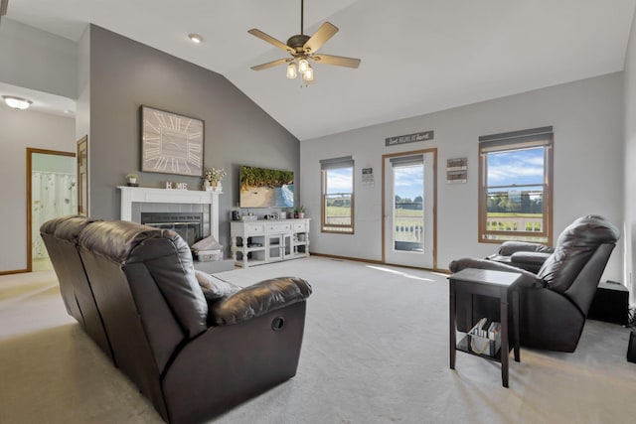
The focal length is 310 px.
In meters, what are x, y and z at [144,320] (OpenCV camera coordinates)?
(-0.75, 0.47, 1.33)

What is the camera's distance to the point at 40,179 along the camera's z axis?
629 cm

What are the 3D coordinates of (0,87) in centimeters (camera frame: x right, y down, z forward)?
(-439, -172, 423)

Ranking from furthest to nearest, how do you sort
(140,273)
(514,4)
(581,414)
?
(514,4), (581,414), (140,273)

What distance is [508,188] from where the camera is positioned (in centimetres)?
463

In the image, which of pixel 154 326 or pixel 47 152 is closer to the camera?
pixel 154 326

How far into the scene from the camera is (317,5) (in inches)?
153

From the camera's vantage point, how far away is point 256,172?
645 centimetres

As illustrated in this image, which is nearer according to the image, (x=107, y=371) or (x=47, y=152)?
(x=107, y=371)

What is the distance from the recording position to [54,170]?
21.4 ft

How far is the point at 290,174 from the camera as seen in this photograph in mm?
7188

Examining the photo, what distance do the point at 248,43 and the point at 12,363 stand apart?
472cm

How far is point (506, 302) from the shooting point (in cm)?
183

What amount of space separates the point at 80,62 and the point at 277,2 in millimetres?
3200

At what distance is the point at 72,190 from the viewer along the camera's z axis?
264 inches

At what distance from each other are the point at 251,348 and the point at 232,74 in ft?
18.1

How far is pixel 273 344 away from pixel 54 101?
18.2ft

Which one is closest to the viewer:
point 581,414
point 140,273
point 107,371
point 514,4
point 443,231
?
point 140,273

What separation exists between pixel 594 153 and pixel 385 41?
3.12 meters

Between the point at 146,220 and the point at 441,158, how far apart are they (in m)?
4.99

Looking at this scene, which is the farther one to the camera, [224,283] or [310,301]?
[310,301]

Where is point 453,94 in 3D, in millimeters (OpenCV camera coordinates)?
(2174, -1880, 4898)

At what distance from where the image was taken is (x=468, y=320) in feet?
8.48
